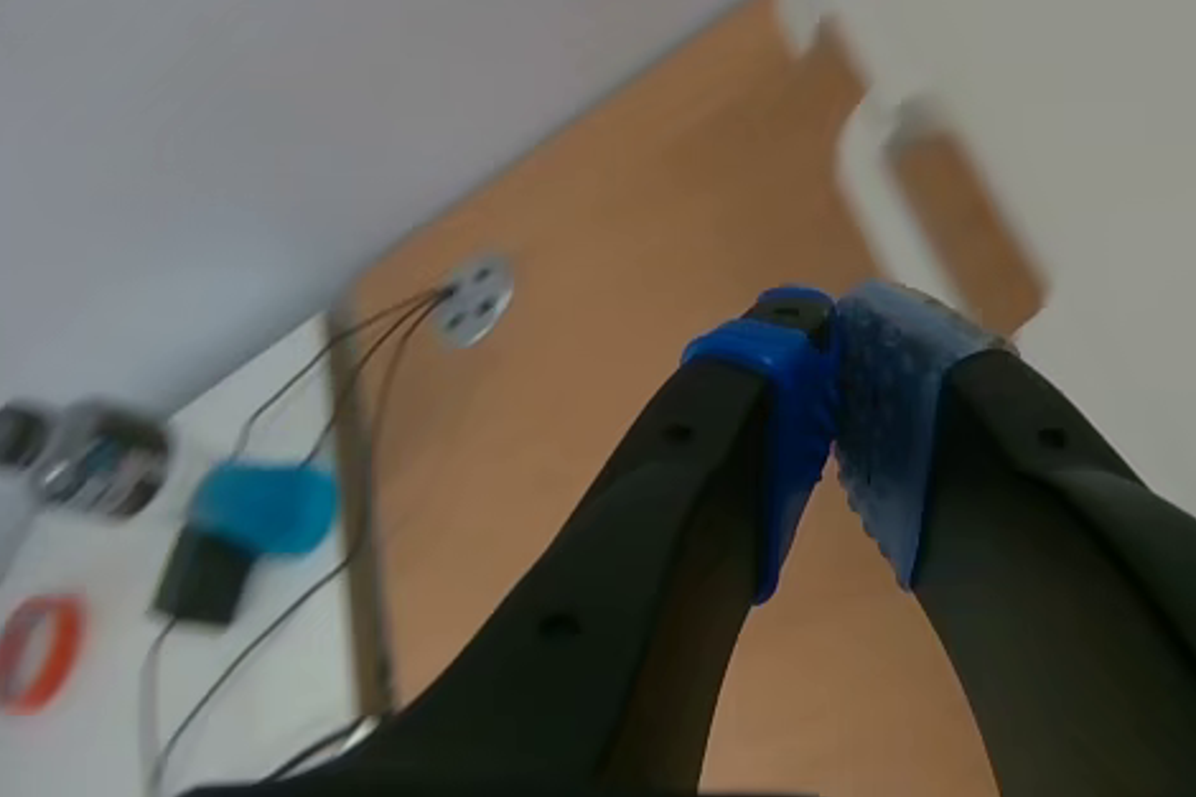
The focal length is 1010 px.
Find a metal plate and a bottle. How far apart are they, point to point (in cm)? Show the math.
Metal plate: at (469, 317), depth ≈ 76.0 cm
Bottle: at (90, 457), depth ≈ 58.9 cm
Offset in the image plane ≈ 19.6 cm
Depth offset = 76.0 - 58.9 = 17.1 cm
Straight-line distance = √(offset in the image plane² + depth offset²) = √(19.6² + 17.1²) = 26.0 cm
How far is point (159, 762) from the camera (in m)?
0.709
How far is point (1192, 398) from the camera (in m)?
0.280
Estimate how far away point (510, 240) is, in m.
0.772
